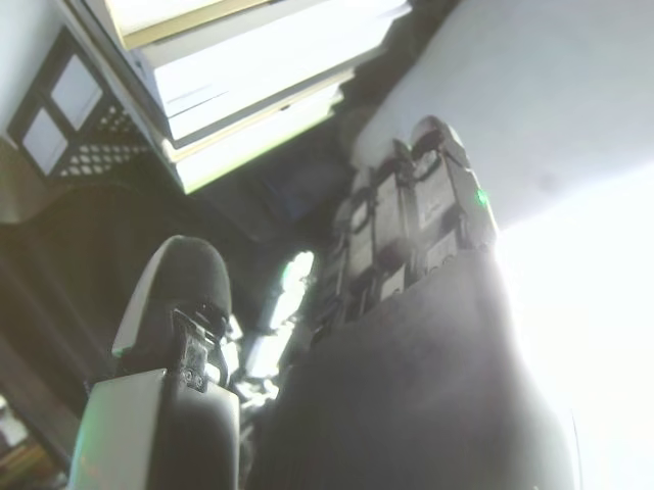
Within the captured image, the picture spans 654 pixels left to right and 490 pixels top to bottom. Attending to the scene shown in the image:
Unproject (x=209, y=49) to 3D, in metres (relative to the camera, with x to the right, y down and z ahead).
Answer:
(-0.055, -0.084, 0.132)

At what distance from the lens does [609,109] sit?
0.226m

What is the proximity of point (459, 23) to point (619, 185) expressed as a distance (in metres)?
0.179

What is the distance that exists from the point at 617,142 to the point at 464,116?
12.5 centimetres

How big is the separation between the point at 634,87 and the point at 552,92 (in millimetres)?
51

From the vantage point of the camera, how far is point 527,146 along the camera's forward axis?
282 mm

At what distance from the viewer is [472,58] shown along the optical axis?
0.280 metres

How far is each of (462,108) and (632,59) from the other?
130 mm

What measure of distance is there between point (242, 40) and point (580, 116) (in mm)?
236

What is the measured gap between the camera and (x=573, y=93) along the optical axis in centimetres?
23.7

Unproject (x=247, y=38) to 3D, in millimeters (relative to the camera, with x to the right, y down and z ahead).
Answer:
(-42, -92, 139)

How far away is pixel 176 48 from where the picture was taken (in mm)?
125

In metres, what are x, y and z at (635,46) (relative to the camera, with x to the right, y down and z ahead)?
(0.175, -0.131, 0.199)

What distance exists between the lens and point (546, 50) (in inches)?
9.31

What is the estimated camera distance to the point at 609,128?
231 mm

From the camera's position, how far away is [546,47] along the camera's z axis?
0.773 ft

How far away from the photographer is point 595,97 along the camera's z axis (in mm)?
228
